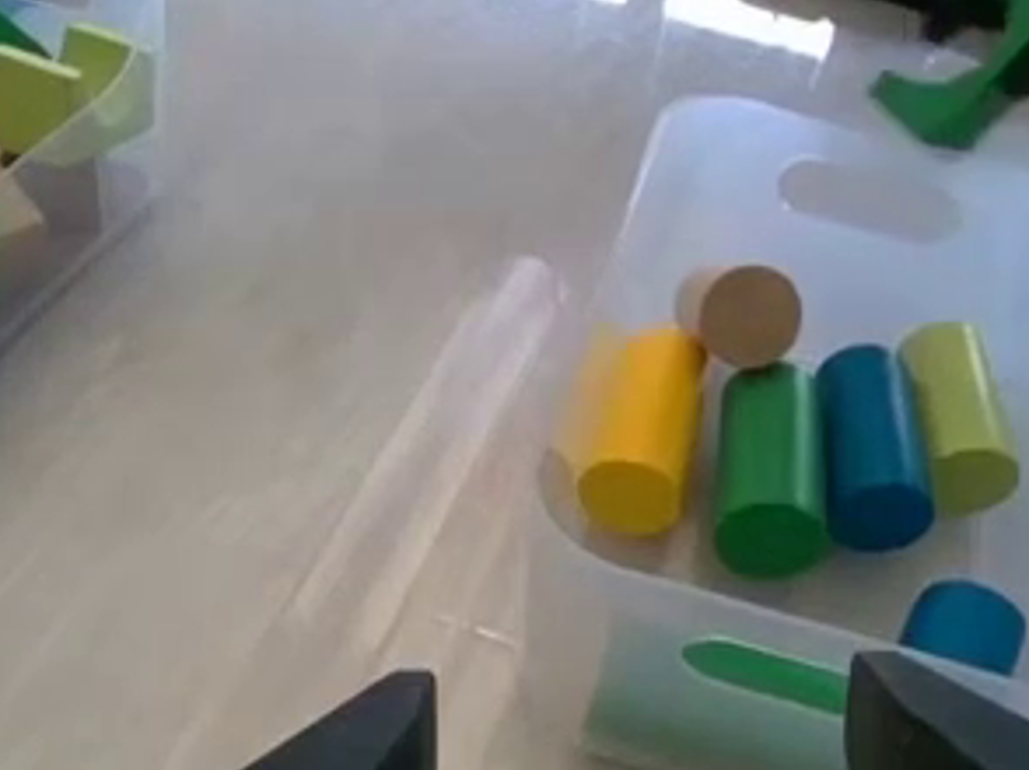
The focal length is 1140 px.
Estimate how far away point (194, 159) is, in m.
0.433
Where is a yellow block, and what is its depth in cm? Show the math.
Position in the image: (652, 393)
Opposite edges: (596, 420), (696, 439)
Size in pixels = √((696 - 596)² + (439 - 420)²) = 102 px
Real size ≈ 2.9 cm
Depth = focal length · real size / size in pixels = 1140 · 2.9 / 102 = 32.4 cm
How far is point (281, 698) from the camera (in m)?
0.287
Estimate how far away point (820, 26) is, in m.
0.563
